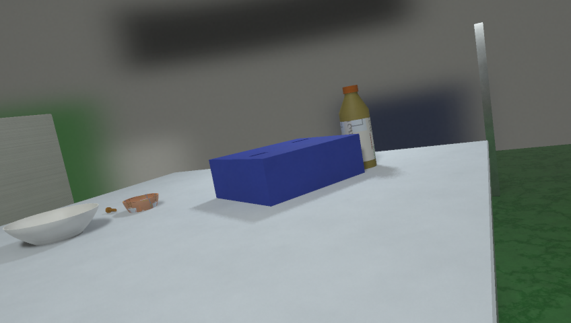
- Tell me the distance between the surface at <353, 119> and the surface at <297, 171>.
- around 7.5 inches
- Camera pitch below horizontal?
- around 7 deg
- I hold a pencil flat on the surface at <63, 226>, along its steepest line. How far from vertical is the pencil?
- around 38 deg
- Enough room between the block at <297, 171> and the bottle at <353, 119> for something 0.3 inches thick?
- yes
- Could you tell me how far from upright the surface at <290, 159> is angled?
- around 0 deg
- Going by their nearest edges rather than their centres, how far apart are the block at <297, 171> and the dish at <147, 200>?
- around 4.6 inches
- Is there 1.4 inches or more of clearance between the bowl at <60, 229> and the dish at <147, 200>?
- yes
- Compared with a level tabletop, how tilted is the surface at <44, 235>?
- around 47 deg
